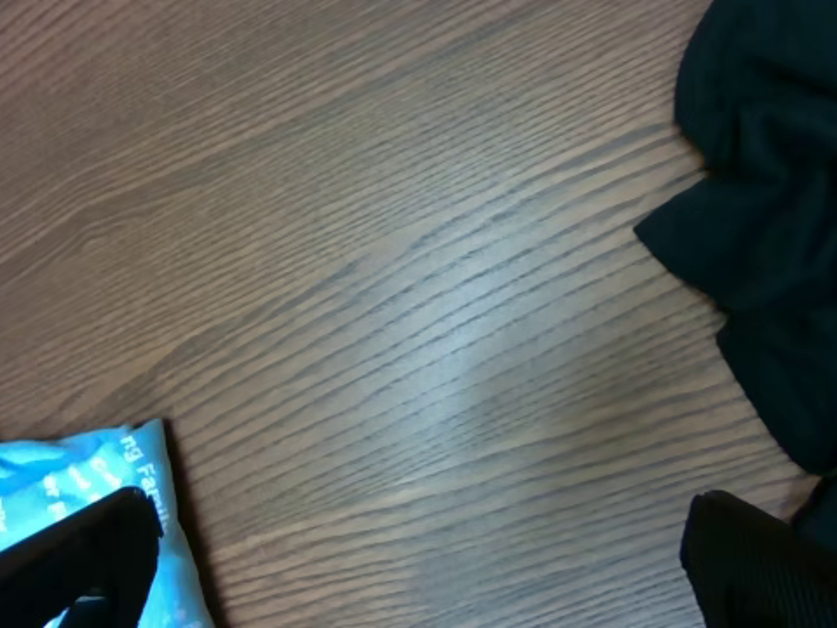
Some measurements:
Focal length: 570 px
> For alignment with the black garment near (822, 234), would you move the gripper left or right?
Right.
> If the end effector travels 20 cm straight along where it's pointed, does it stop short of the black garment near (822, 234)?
Nope.
